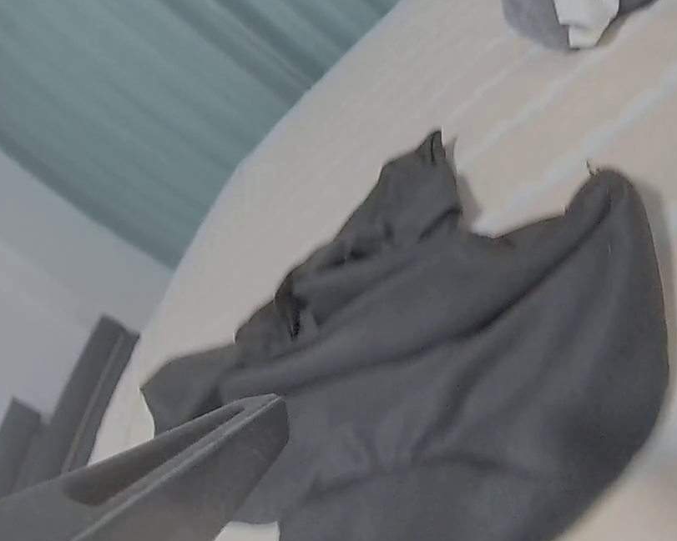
**Quick one: the point at (78, 171) nearer the lens than the point at (527, 77)? Yes or no?**
no

**What's the distance between the point at (557, 172) and the point at (532, 431)?**
0.5 feet

**Determine whether the point at (289, 89) is located at a distance greater than 7 feet from the camera. Yes or no?**
no

**What's the distance from my viewpoint to the point at (239, 68)?**
5.7 feet

